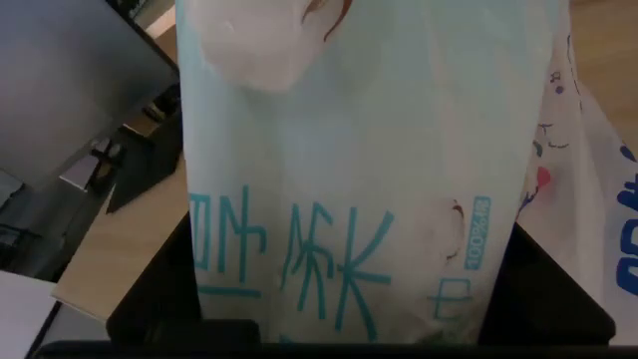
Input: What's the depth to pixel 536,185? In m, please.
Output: Roughly 0.195m.
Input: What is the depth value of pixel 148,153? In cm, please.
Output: 64.1cm, roughly.
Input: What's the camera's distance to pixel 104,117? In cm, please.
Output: Depth: 50.1cm.
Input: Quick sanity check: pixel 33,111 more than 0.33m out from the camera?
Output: yes
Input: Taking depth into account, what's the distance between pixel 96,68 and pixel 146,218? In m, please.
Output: Close to 0.241m.
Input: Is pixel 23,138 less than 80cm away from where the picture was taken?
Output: yes
